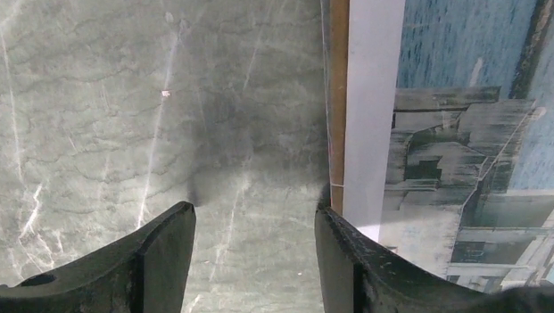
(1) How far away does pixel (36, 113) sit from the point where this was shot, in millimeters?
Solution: 136 mm.
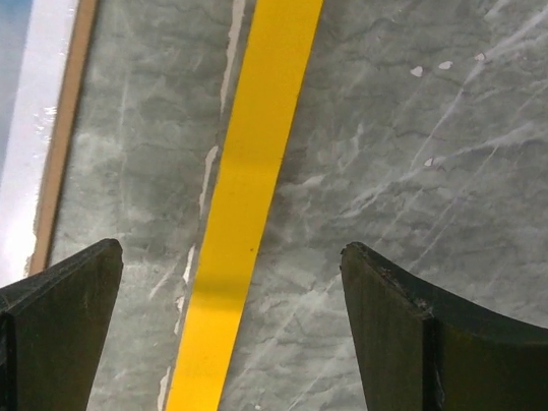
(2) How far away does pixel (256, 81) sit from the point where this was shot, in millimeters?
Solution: 143 mm.
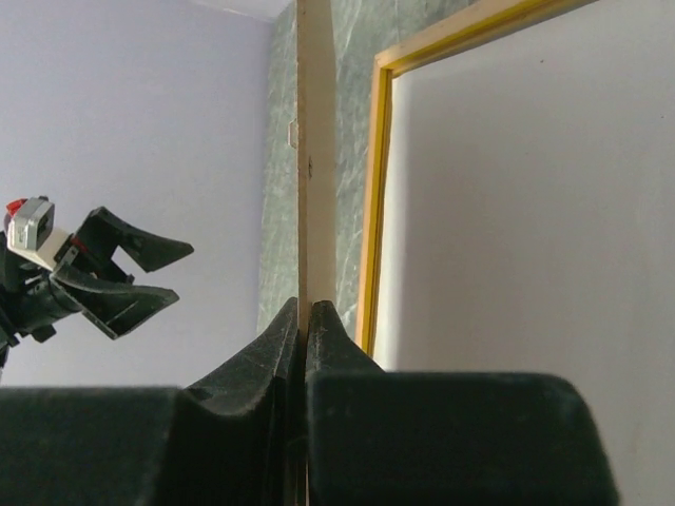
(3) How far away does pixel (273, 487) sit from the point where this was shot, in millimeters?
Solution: 66 mm.
